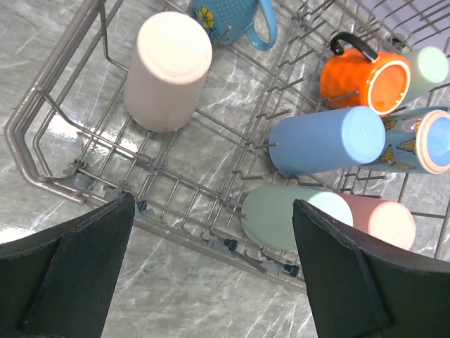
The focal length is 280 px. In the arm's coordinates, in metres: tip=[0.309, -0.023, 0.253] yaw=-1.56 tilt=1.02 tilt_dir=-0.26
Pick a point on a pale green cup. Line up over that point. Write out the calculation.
Pale green cup: pixel (268, 207)
Spot straight below the gripper: (149, 196)
Gap right in the image ≈ 0.115 m
Gap up in the image ≈ -0.010 m
Image right, in the arm's axes = (cos(yaw), sin(yaw)) = (cos(-1.56), sin(-1.56)) = (0.011, -1.000)
Image up, in the arm's axes = (-sin(yaw), cos(yaw)) = (1.000, 0.011)
Move = gap right × image right + gap up × image up = 0.115 × (0.011, -1.000) + (-0.010) × (1.000, 0.011) = (-0.009, -0.115) m
Target = tip + move = (0.309, -0.023) + (-0.009, -0.115) = (0.300, -0.138) m
Distance to move = √((-0.009)² + (-0.115)²) = 0.115 m
Lined up to begin with (within 0.02 m)? 0.115 ≥ 0.02, so no
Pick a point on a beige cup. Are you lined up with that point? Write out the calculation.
Beige cup: pixel (172, 54)
Spot straight below the gripper: (149, 196)
Gap right in the image ≈ -0.011 m (measured parallel to the ground, though from here the point appears right of the landing spot)
Gap up in the image ≈ 0.113 m
Image right, in the arm's axes = (cos(yaw), sin(yaw)) = (cos(-1.56), sin(-1.56)) = (0.011, -1.000)
Image up, in the arm's axes = (-sin(yaw), cos(yaw)) = (1.000, 0.011)
Move = gap right × image right + gap up × image up = -0.011 × (0.011, -1.000) + 0.113 × (1.000, 0.011) = (0.113, 0.012) m
Target = tip + move = (0.309, -0.023) + (0.113, 0.012) = (0.422, -0.011) m
Distance to move = √(0.113² + 0.012²) = 0.114 m
Lined up (within 0.02 m)? 0.114 ≥ 0.02, so no
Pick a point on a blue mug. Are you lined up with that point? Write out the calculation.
Blue mug: pixel (216, 14)
Spot straight below the gripper: (149, 196)
Gap right in the image ≈ 0.055 m
Gap up in the image ≈ 0.212 m
Image right, in the arm's axes = (cos(yaw), sin(yaw)) = (cos(-1.56), sin(-1.56)) = (0.011, -1.000)
Image up, in the arm's axes = (-sin(yaw), cos(yaw)) = (1.000, 0.011)
Move = gap right × image right + gap up × image up = 0.055 × (0.011, -1.000) + 0.212 × (1.000, 0.011) = (0.213, -0.053) m
Target = tip + move = (0.309, -0.023) + (0.213, -0.053) = (0.522, -0.076) m
Distance to move = √(0.213² + (-0.053)²) = 0.219 m
Lined up (within 0.02 m)? 0.219 ≥ 0.02, so no
